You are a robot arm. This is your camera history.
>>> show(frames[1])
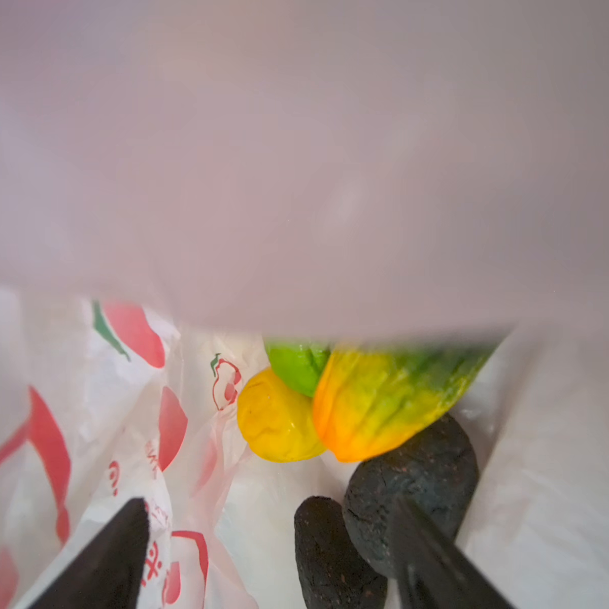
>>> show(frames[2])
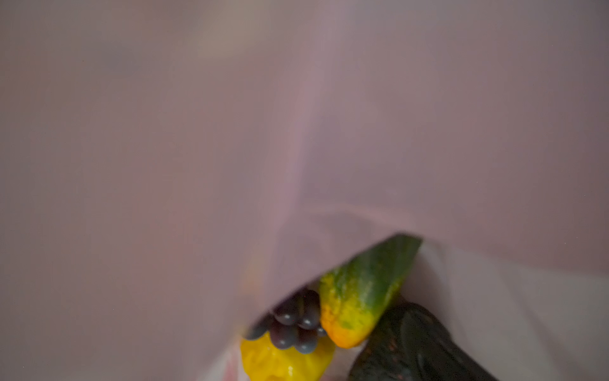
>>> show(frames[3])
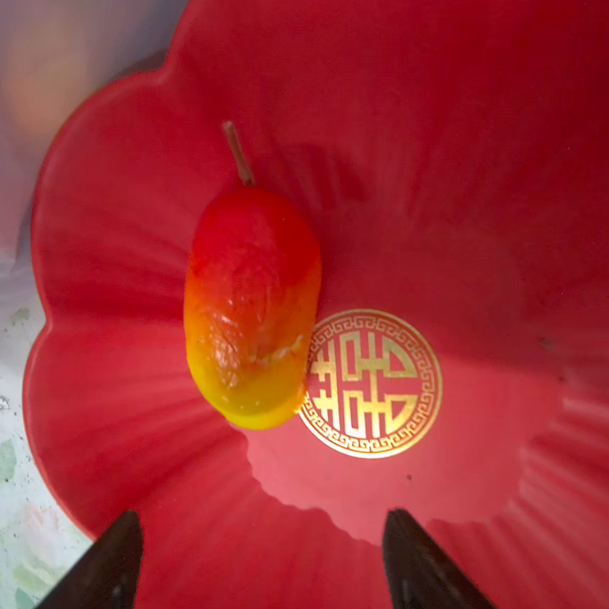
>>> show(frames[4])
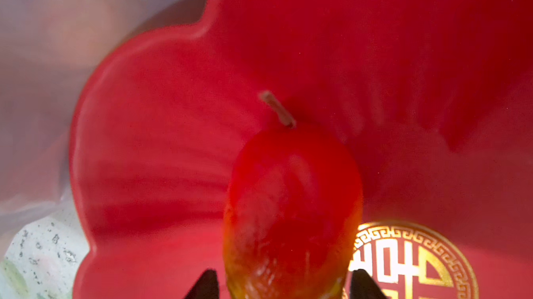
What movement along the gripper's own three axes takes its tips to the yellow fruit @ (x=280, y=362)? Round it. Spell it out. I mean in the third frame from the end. One centimetre left, seven centimetres down, two centimetres forward.
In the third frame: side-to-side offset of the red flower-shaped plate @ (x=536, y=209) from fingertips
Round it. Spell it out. Nine centimetres right.
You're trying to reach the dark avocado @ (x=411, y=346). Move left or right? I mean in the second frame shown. Right.
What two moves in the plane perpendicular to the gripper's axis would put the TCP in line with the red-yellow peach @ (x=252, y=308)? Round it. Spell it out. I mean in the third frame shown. Zero centimetres left, four centimetres up.
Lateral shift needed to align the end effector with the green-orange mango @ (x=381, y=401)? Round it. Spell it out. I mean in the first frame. Five centimetres right.
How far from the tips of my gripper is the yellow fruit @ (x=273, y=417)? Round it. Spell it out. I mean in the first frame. Thirteen centimetres.
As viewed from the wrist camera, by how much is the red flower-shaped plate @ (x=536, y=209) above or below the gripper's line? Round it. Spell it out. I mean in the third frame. Seven centimetres up.
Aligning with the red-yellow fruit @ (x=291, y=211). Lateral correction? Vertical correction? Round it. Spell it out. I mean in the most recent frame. Zero centimetres right, three centimetres up.
